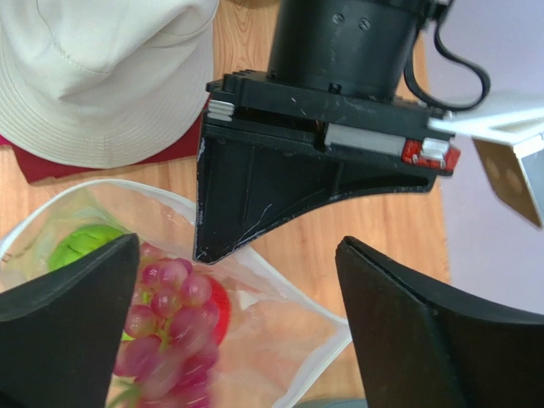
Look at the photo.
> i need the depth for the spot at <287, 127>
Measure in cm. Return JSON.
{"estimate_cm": 14.9}
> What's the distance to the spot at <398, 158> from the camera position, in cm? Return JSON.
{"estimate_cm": 14.3}
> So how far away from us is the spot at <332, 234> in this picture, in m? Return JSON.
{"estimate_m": 0.512}
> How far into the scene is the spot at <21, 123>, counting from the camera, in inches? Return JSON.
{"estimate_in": 12.3}
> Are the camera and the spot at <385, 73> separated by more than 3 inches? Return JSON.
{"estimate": true}
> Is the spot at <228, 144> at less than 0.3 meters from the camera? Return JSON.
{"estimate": true}
